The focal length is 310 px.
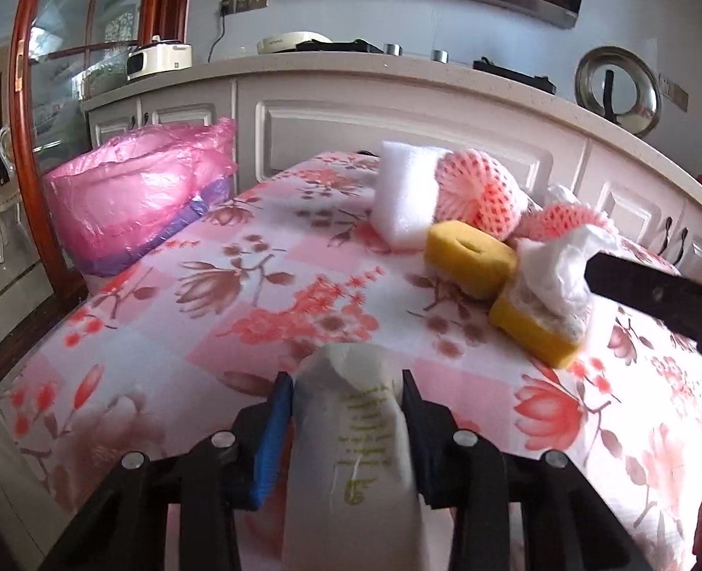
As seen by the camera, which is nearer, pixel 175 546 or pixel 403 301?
pixel 175 546

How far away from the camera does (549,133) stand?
44.2 centimetres

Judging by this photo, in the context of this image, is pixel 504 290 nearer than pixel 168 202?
Yes

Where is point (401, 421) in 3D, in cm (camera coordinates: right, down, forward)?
(1.6, 4.2, 9.1)

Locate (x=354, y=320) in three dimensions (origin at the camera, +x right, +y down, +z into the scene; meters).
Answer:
(0.002, 0.021, 0.188)

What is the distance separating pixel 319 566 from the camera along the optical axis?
0.186 feet

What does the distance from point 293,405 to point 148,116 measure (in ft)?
3.199

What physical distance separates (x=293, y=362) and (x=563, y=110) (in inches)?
22.75

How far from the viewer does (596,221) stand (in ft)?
0.669

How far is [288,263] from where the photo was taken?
23.2 cm

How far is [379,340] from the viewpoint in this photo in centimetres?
17.6

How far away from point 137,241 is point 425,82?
518 millimetres

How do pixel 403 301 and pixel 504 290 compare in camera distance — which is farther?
pixel 403 301

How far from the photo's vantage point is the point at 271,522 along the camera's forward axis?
3.61 inches

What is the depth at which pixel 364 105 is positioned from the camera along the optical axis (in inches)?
21.25

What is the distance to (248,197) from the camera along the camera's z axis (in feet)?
1.108

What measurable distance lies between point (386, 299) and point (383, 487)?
0.464 ft

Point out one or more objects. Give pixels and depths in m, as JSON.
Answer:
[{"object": "table", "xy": [194, 324], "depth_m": 0.172}, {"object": "paper cup", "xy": [354, 478], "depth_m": 0.077}]
